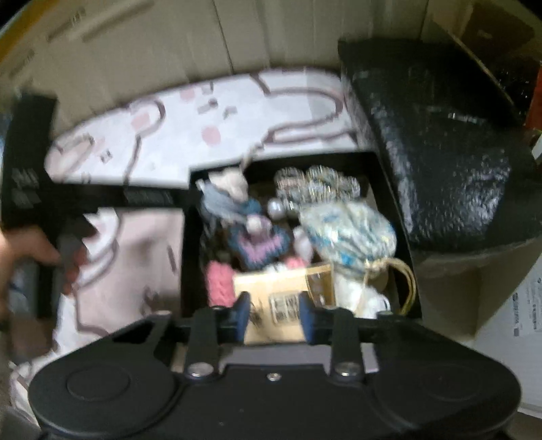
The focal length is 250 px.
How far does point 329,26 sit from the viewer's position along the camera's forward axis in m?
0.309

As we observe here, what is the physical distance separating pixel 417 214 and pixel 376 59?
9.85 inches

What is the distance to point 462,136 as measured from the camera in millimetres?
216

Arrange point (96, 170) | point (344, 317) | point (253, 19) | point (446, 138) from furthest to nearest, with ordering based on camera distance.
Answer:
point (96, 170) > point (253, 19) > point (446, 138) > point (344, 317)

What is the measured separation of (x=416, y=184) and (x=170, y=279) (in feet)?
0.935

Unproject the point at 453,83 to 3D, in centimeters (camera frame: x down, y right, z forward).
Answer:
(-21.7, 25.5, 24.3)

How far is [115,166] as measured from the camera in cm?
36.5

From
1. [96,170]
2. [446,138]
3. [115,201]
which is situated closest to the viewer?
[115,201]

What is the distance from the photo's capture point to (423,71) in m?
0.257

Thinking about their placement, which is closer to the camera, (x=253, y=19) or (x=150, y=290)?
(x=150, y=290)

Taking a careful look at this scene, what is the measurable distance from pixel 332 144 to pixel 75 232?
1.047ft

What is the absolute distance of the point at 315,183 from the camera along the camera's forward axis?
0.839ft

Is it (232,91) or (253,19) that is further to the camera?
(232,91)

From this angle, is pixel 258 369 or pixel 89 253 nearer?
pixel 258 369

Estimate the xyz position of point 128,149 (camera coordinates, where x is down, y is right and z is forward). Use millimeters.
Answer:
(-151, -260, 374)

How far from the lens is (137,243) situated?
0.984 ft

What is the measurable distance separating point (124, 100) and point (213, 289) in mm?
497

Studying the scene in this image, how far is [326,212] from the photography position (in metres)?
0.213

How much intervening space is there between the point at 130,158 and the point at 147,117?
96 mm

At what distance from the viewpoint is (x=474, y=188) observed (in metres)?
0.199

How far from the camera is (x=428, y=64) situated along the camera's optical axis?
0.858 ft

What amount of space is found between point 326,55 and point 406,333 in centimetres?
47.0

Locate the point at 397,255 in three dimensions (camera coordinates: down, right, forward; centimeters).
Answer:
(1.9, 11.2, 21.3)
